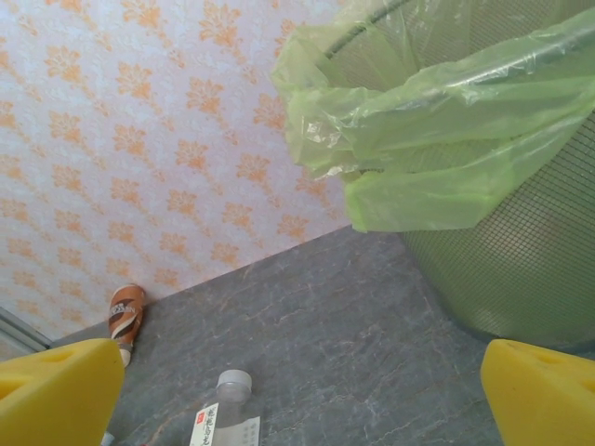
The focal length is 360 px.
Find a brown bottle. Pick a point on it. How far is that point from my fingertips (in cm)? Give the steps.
Where the fingertips would meet: pixel (302, 356), depth ≈ 9.3 cm
Brown bottle: pixel (125, 321), depth ≈ 64.9 cm
Ahead = object depth − fingertip depth = 64.9 − 9.3 = 55.6 cm
Right of the fingertips ≈ -31.7 cm
Down from the fingertips ≈ 14.7 cm
Distance = √(ahead² + right² + down²) = √(55.6² + (-31.7)² + 14.7²) = 65.7 cm
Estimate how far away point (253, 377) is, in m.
0.462
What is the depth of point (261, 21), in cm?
43.6
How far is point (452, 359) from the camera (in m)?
0.354
